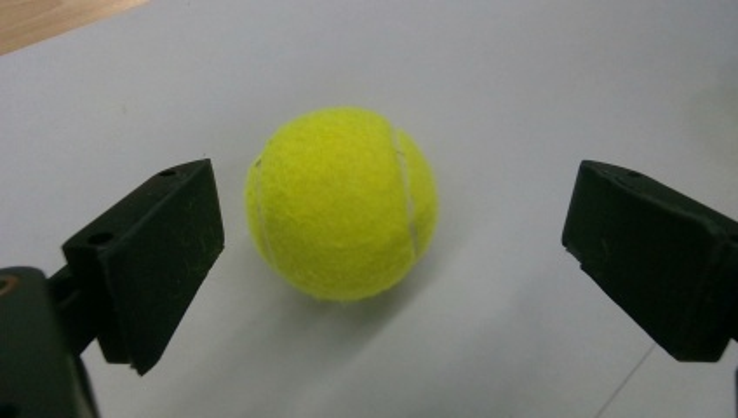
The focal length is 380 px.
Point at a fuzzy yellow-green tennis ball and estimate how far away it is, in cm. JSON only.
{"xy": [342, 201], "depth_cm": 10.1}
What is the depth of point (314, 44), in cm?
21.1
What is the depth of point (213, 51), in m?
0.203
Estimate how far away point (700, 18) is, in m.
0.252
